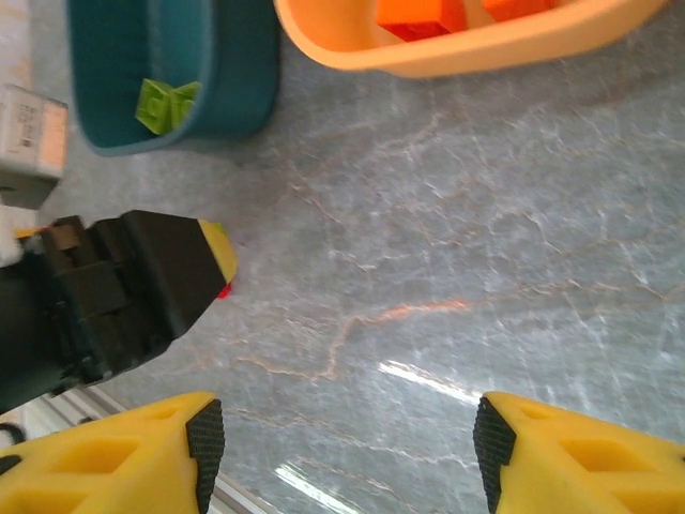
Across and up/down, how far is the orange tub seen at x=460, y=47 from where the TCP is pointing? -> Slide 3.8 cm to the right and 7.4 cm up.
Question for the scene: gripper goes 7 cm ahead in its facing direction — is the orange tub seen at x=460, y=47 still beyond it? (yes/no) -> yes
